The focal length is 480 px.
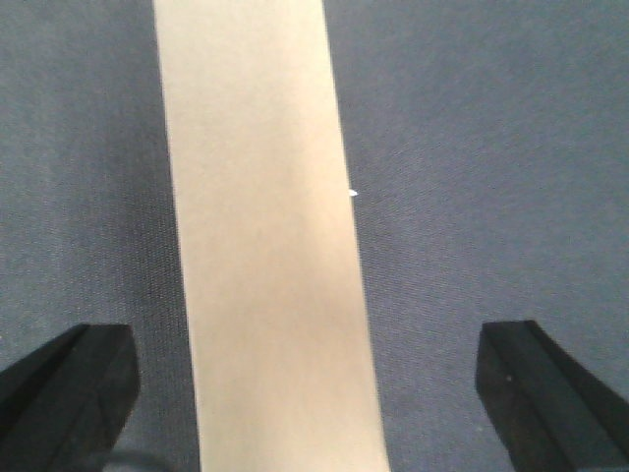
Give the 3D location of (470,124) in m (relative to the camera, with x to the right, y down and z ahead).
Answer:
(0.105, -0.056, 0.306)

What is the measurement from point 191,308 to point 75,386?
61 millimetres

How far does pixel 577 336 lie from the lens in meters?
0.295

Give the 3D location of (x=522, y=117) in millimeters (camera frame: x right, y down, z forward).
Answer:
(138, -60, 307)

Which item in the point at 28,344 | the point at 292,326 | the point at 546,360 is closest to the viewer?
the point at 546,360

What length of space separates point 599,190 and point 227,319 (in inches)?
10.33

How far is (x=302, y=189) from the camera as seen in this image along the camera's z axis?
6.05 inches

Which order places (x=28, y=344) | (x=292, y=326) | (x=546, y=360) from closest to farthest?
(x=546, y=360)
(x=292, y=326)
(x=28, y=344)

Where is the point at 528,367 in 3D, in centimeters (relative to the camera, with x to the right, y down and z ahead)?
(4.3, 2.9, 9.4)

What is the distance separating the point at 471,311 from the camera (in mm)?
295

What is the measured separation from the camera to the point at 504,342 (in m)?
0.102

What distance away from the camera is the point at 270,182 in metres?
0.154

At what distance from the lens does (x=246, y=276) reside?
0.150m

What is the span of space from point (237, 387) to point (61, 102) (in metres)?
0.231

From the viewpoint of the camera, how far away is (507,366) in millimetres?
96

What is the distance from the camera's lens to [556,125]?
30.7 centimetres

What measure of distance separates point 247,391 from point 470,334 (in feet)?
0.622

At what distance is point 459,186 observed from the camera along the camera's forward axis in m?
0.302

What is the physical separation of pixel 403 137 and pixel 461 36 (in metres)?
0.075

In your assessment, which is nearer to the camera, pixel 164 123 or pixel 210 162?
pixel 210 162

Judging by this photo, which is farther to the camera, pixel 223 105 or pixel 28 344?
pixel 28 344

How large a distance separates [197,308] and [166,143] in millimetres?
171

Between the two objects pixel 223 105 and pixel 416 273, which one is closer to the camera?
pixel 223 105
